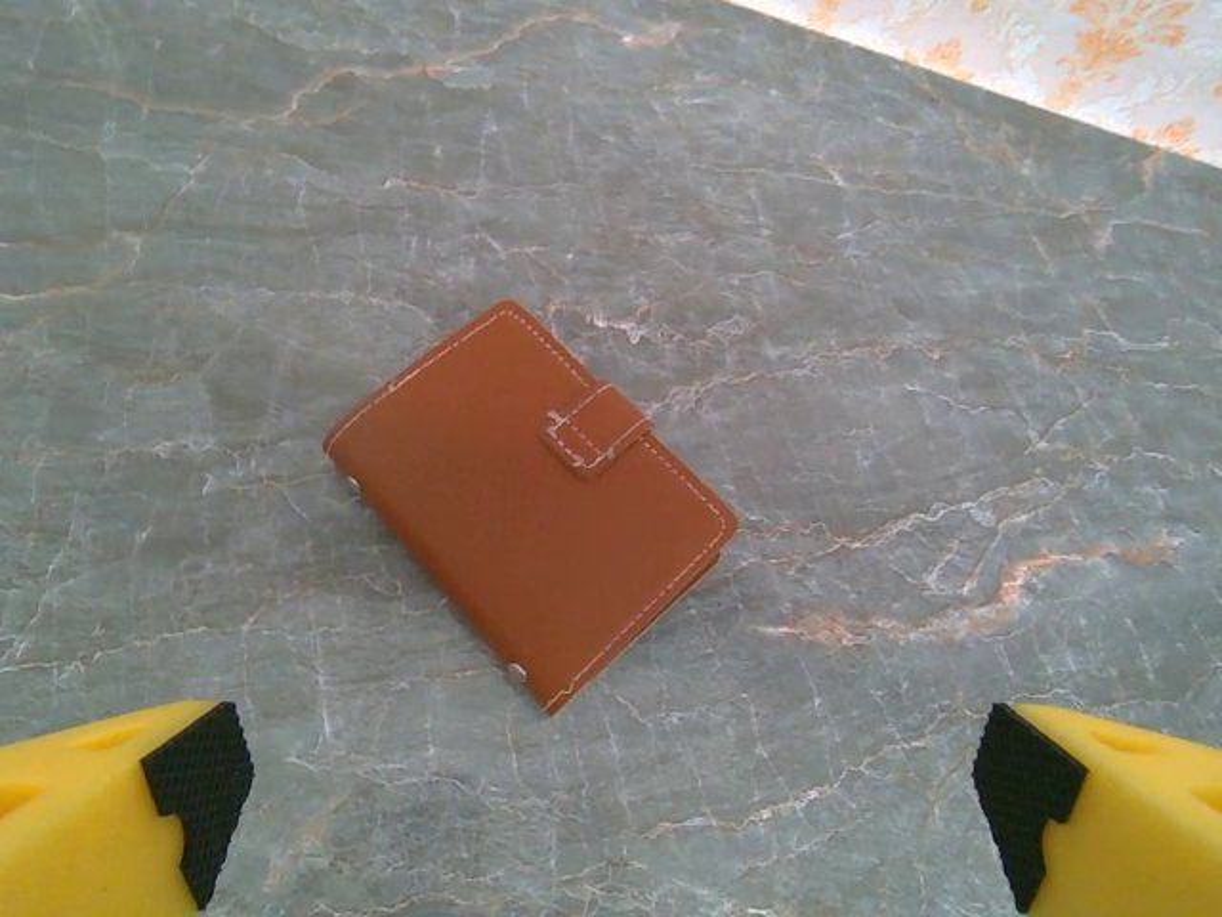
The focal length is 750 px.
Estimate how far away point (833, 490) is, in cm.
26.7
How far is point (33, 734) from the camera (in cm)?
18.9
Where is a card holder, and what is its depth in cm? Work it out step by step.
Pixel: (527, 486)
Endpoints: (414, 364), (650, 624)
Size in pixels = sqrt((650 - 414)**2 + (624 - 364)**2) = 351 px
Real size ~ 10.4 cm
Depth = focal length * real size / size in pixels = 750 * 10.4 / 351 = 22.2 cm
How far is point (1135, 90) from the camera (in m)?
0.401
